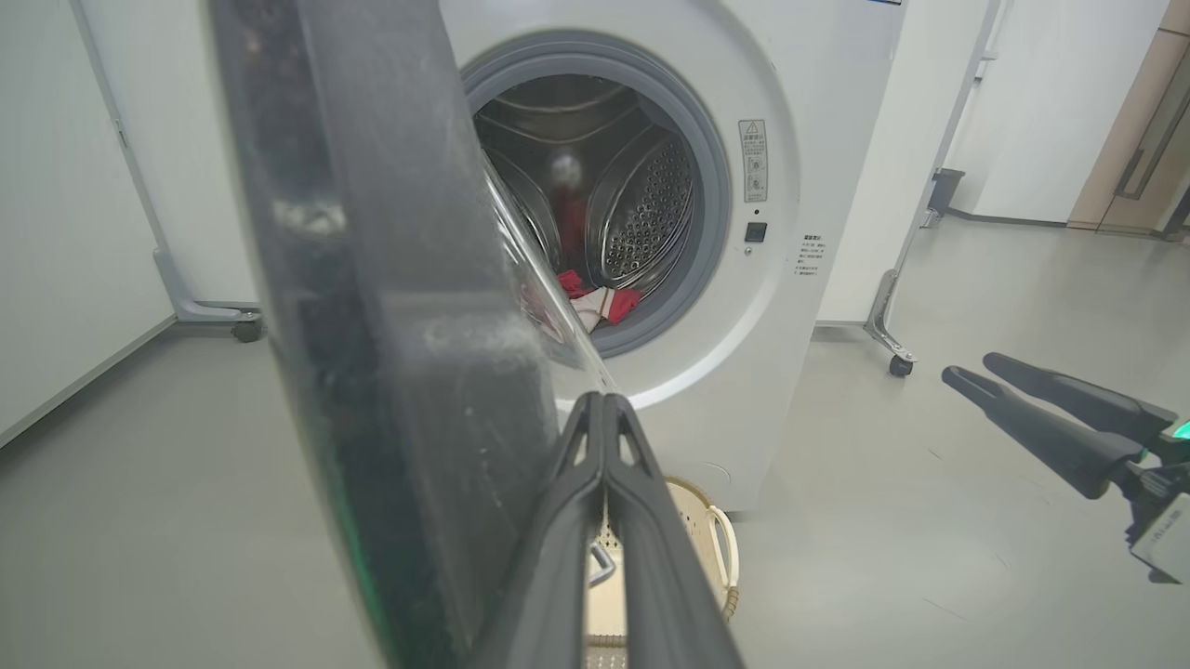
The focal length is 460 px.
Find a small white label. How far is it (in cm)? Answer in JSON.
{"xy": [754, 140], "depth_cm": 43.1}
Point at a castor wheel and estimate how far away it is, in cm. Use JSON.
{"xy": [898, 365], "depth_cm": 112.2}
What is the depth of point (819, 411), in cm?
96.6
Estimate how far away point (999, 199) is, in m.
2.703
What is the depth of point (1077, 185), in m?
2.579
